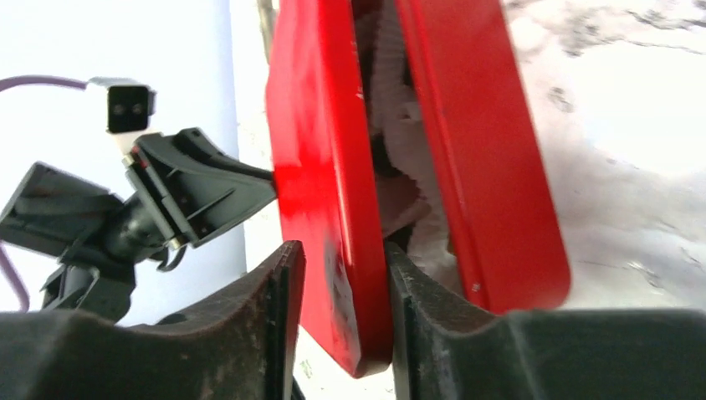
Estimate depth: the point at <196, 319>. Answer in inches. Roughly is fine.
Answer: 3 in
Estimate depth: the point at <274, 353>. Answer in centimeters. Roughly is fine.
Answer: 10 cm
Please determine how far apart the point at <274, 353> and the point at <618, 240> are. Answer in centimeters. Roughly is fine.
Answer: 13 cm
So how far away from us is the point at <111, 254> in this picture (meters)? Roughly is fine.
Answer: 0.35 m
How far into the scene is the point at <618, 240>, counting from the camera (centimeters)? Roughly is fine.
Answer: 14 cm
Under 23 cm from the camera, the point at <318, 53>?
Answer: yes
